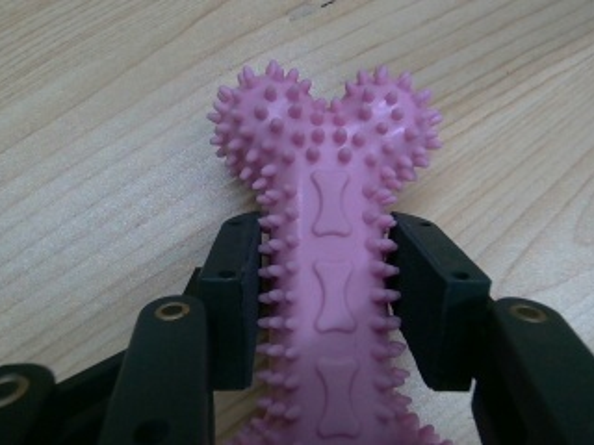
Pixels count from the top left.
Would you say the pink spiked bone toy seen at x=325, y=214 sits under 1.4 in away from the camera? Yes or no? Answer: No.
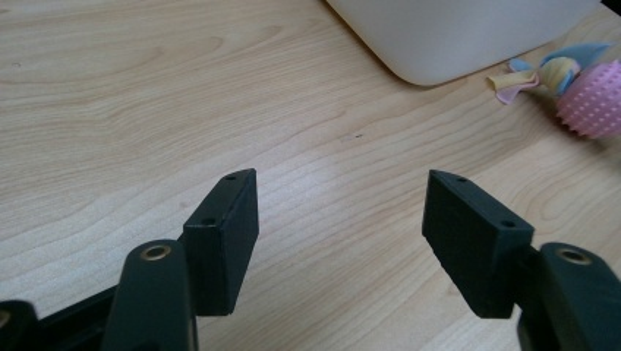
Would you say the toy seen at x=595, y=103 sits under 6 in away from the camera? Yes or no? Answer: No.
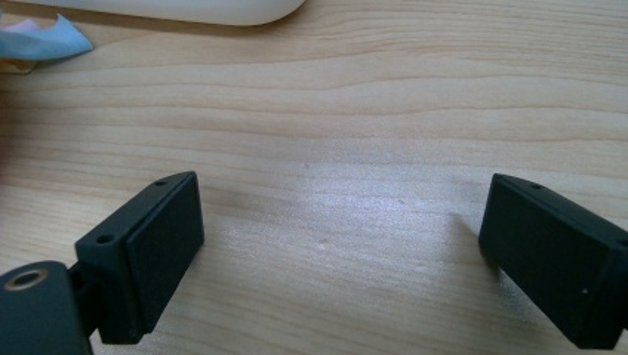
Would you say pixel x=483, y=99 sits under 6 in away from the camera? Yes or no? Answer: Yes.
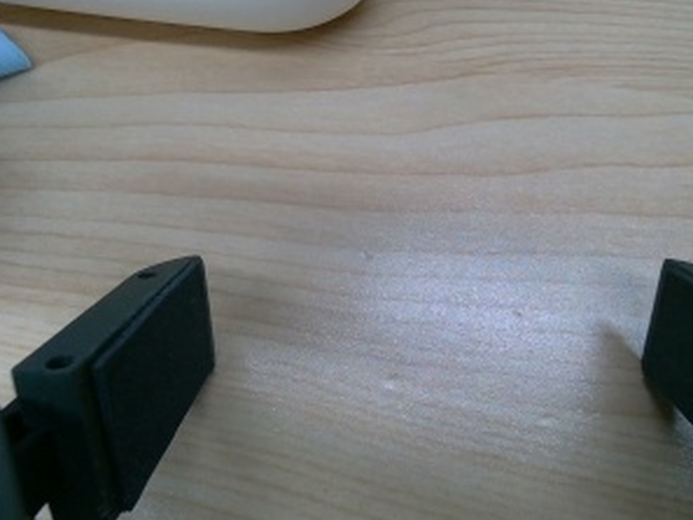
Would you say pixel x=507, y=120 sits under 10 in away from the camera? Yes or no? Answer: Yes.
